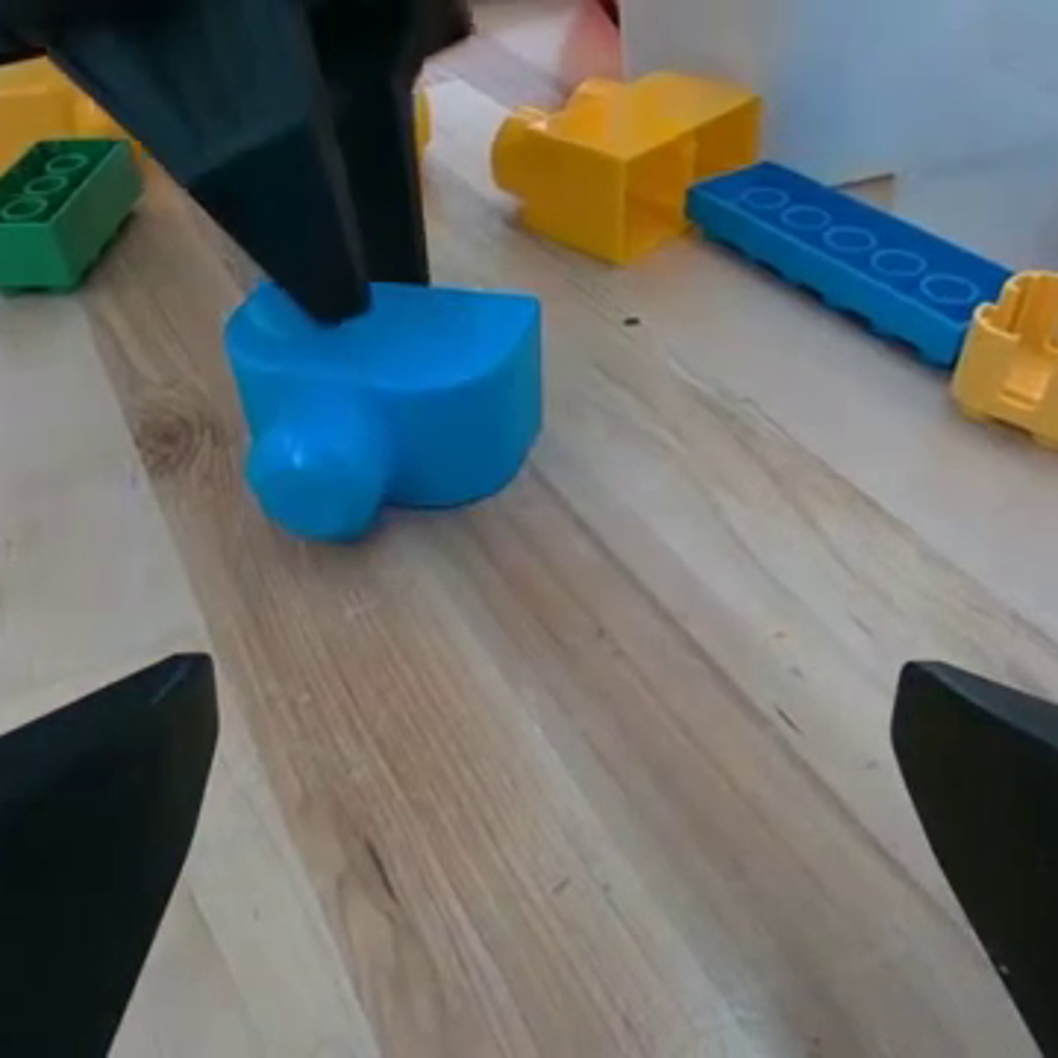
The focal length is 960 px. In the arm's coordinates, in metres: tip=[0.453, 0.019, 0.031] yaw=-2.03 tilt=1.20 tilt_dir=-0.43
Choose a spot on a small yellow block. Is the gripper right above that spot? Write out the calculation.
Small yellow block: pixel (1047, 383)
Going straight down, the gripper lands at: (574, 899)
Error right in the image ≈ 0.107 m
Error up in the image ≈ 0.100 m
Image right, in the arm's axes = (cos(yaw), sin(yaw)) = (cos(-2.03), sin(-2.03)) = (-0.443, -0.896)
Image up, in the arm's axes = (-sin(yaw), cos(yaw)) = (0.896, -0.443)
Move = error right × image right + error up × image up = 0.107 × (-0.443, -0.896) + 0.100 × (0.896, -0.443) = (0.042, -0.140) m
Target = tip + move = (0.453, 0.019) + (0.042, -0.140) = (0.495, -0.121) m
Distance to move = √(0.042² + (-0.140)²) = 0.146 m
Lined up (within 0.02 m)? 0.146 ≥ 0.02, so no
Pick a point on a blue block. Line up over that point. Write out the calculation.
Blue block: pixel (389, 398)
Going straight down, the gripper lands at: (574, 899)
Error right in the image ≈ -0.028 m
Error up in the image ≈ 0.086 m
Image right, in the arm's axes = (cos(yaw), sin(yaw)) = (cos(-2.03), sin(-2.03)) = (-0.443, -0.896)
Image up, in the arm's axes = (-sin(yaw), cos(yaw)) = (0.896, -0.443)
Move = error right × image right + error up × image up = -0.028 × (-0.443, -0.896) + 0.086 × (0.896, -0.443) = (0.089, -0.013) m
Target = tip + move = (0.453, 0.019) + (0.089, -0.013) = (0.542, 0.006) m
Distance to move = √(0.089² + (-0.013)²) = 0.090 m
Already lined up (within 0.02 m)? 0.090 ≥ 0.02, so no
